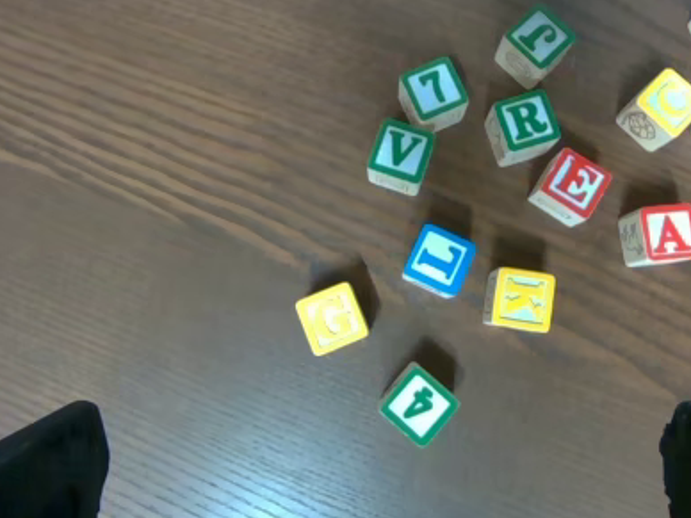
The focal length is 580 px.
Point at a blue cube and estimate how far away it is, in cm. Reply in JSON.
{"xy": [437, 267], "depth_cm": 30.1}
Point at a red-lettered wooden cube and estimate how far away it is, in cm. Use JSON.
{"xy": [576, 180], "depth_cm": 30.8}
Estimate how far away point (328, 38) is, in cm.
35.4
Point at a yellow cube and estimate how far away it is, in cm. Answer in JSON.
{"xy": [333, 323], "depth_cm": 29.7}
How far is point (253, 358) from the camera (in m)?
0.324
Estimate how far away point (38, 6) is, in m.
0.359
